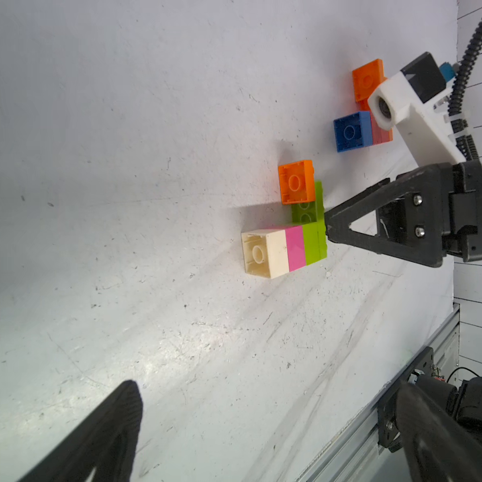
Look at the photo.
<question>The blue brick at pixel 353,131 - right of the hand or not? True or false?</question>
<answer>true</answer>
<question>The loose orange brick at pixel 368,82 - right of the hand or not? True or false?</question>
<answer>true</answer>
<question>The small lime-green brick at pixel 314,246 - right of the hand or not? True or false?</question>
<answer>true</answer>
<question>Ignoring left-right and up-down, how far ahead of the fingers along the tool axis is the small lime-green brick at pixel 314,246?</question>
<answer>13.6 cm</answer>
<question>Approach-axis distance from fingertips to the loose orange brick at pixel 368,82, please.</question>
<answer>28.0 cm</answer>
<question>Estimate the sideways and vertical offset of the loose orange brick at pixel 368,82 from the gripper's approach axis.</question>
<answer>right by 10.7 cm, up by 10.1 cm</answer>
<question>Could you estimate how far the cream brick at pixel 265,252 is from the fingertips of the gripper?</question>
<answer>10.9 cm</answer>
